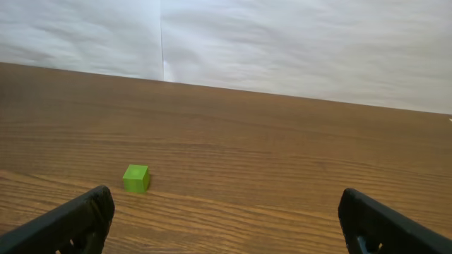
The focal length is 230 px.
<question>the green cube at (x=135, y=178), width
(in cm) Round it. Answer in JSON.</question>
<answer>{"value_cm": 3}</answer>
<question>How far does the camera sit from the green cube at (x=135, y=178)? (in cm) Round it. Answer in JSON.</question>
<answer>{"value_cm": 30}</answer>
